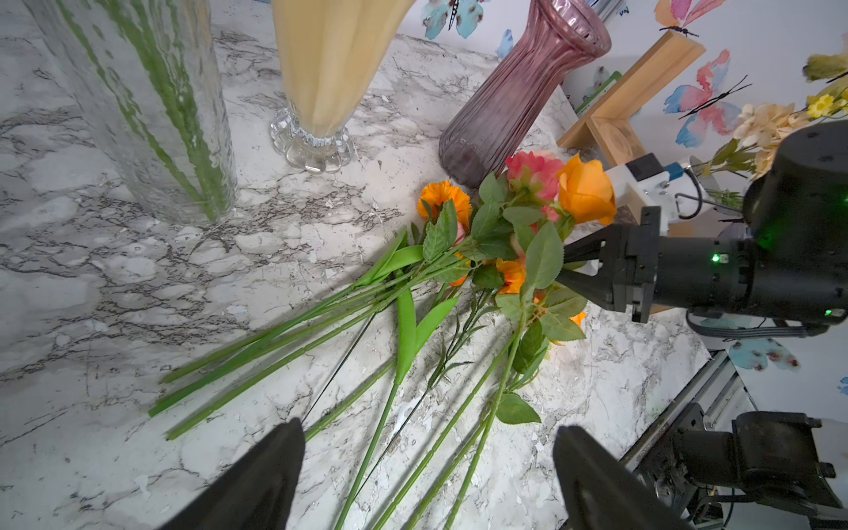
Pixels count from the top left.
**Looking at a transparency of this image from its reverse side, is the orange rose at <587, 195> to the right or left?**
Left

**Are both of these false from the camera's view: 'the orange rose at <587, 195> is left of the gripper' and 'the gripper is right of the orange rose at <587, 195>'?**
Yes

